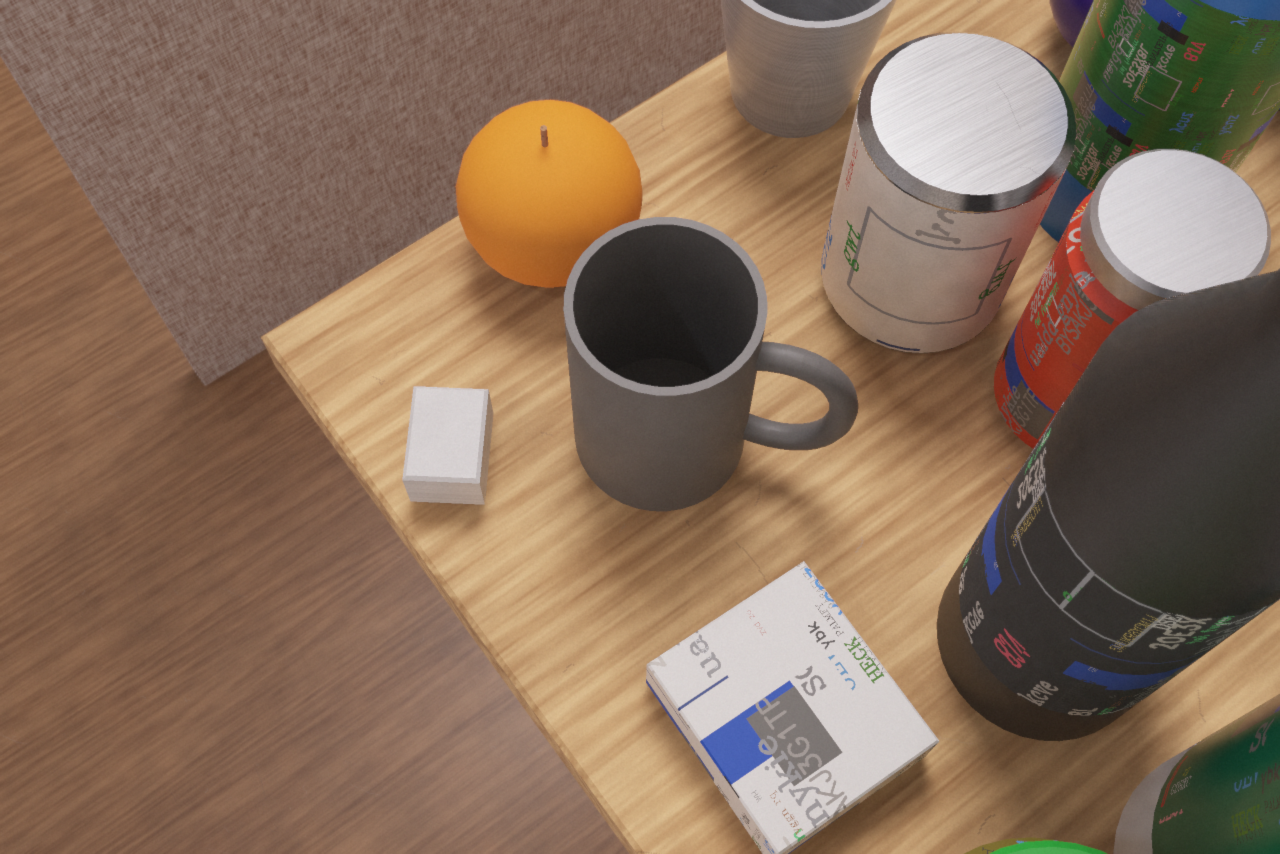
farther object (the mug at pixel column 675, row 335 | the jar at pixel column 1125, row 268) ... mug
shallower of the surface at column 277, row 582 and the box at pixel column 789, row 711 ... box at pixel column 789, row 711
distance between the jar at pixel column 1125, row 268 and the box at pixel column 789, row 711 (mm) ... 180
direct distance the block at pixel column 448, row 445–the mug at pixel column 675, row 335 (mm) ... 95
